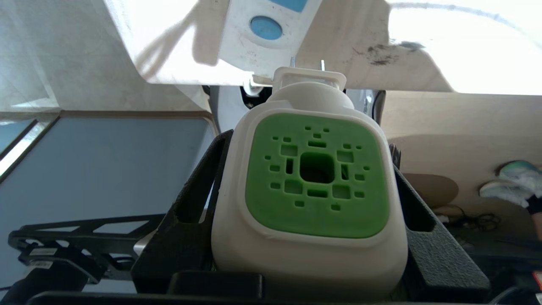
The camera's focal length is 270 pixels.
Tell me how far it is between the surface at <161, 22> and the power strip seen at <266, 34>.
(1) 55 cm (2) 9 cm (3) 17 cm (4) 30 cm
(2) 9 cm
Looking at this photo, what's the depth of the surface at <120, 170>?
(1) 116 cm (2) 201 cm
(1) 116 cm
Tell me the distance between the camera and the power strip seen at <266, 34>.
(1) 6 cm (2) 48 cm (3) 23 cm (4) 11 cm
(3) 23 cm
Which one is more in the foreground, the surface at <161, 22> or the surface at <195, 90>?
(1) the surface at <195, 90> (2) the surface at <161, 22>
(2) the surface at <161, 22>
